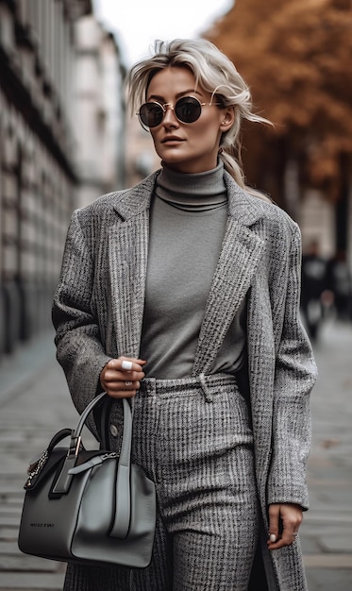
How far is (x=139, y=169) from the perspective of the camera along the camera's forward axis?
241 ft

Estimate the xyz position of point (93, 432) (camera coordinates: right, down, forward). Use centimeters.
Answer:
(-19, 32, 234)

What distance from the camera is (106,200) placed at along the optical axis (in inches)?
95.6

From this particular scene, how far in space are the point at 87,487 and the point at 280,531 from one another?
463 mm

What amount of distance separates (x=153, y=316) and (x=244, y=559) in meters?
0.56

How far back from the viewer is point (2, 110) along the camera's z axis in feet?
47.0

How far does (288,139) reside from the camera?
28.8 metres

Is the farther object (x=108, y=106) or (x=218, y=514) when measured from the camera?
(x=108, y=106)

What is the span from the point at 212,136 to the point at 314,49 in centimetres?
2532

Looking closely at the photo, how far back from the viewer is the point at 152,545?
2.05 m

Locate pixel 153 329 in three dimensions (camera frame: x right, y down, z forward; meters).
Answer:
(-0.05, 0.07, 2.26)

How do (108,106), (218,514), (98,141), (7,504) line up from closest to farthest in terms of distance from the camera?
(218,514) < (7,504) < (98,141) < (108,106)

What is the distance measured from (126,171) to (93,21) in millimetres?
34725

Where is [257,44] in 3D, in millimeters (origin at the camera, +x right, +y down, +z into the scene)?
(2073, -6401, 25859)

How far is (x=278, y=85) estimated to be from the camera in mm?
26312

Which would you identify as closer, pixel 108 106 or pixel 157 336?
pixel 157 336

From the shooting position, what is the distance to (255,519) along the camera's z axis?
221cm

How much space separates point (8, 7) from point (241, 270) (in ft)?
43.5

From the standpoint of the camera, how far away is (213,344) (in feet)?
7.25

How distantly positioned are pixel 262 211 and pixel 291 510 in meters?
0.69

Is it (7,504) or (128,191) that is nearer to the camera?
(128,191)

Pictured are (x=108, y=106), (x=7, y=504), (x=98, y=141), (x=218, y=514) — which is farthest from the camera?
(x=108, y=106)

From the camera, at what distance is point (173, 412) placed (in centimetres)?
221
